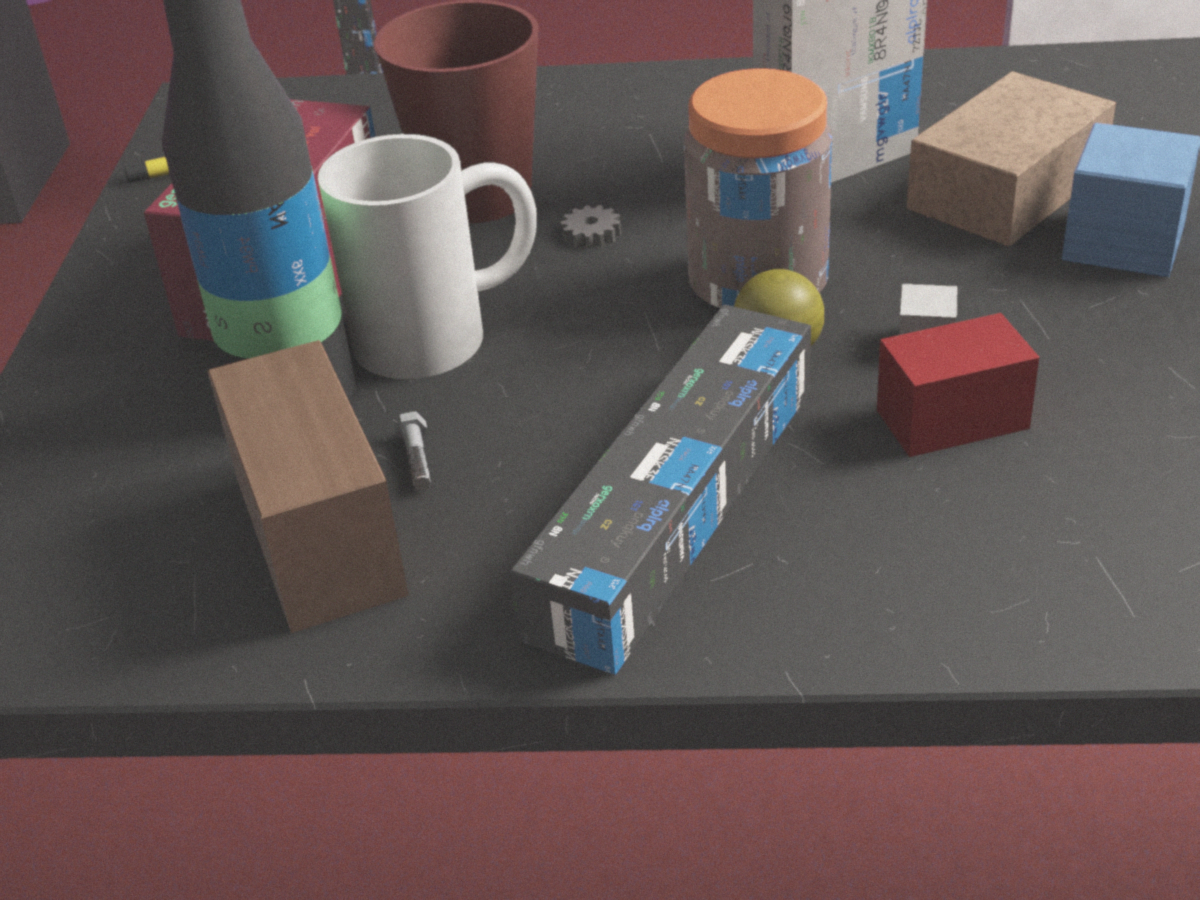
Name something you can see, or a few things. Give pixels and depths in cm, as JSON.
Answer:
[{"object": "cup", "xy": [470, 96], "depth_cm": 82.0}, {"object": "box", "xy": [1003, 157], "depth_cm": 81.2}]

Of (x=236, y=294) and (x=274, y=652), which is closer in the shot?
(x=274, y=652)

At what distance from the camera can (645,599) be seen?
2.029 feet

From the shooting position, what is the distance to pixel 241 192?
2.191 ft

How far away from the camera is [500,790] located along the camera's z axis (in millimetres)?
1649

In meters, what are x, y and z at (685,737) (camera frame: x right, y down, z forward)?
(0.033, 0.110, 0.612)

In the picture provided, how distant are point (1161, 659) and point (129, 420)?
0.472 metres

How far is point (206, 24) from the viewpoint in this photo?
63.6 centimetres

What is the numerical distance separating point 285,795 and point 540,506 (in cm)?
107.1

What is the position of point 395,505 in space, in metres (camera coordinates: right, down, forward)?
(-0.089, 0.024, 0.698)

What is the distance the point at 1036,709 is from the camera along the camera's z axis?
59.4cm

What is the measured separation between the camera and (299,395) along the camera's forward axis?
25.93 inches

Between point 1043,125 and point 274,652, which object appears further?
point 1043,125

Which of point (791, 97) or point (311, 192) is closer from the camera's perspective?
point (311, 192)

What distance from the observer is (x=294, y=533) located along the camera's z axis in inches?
24.05

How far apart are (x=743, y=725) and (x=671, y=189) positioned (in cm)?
38.1

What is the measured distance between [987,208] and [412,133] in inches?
11.95

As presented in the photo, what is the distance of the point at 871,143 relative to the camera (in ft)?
2.906
